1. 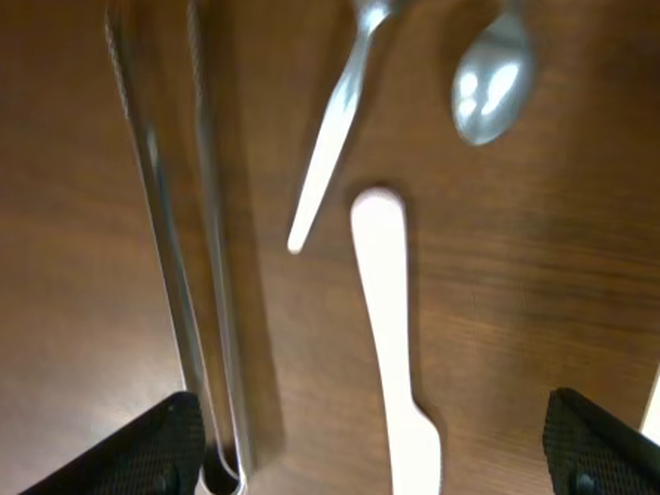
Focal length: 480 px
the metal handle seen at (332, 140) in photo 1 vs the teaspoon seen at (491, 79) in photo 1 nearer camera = the teaspoon
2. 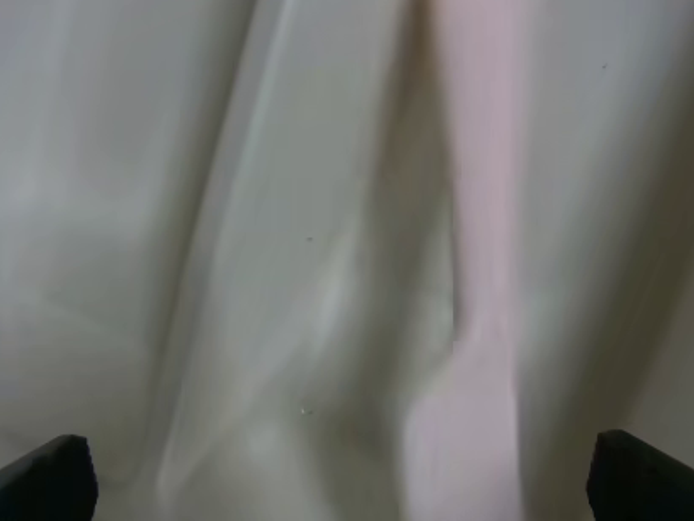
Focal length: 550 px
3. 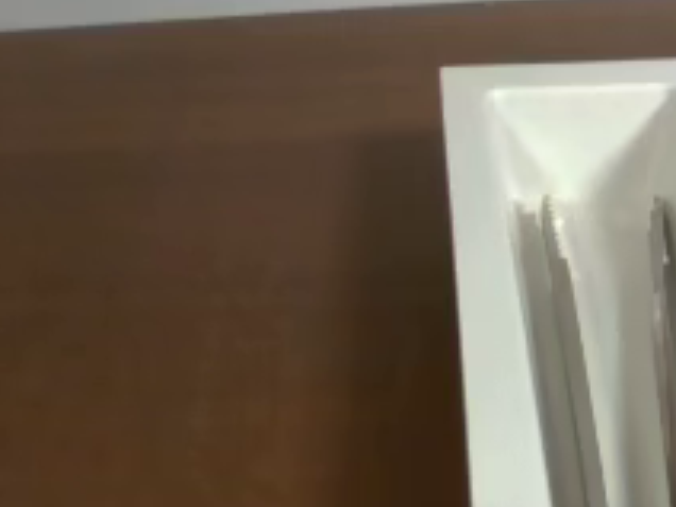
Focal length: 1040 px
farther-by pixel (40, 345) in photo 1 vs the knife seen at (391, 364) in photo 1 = 60 millimeters
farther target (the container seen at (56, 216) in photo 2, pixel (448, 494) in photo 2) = the container seen at (56, 216) in photo 2
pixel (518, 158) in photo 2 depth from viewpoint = 128 millimeters
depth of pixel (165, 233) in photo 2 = 157 millimeters
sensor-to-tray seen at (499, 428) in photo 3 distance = 259 millimeters
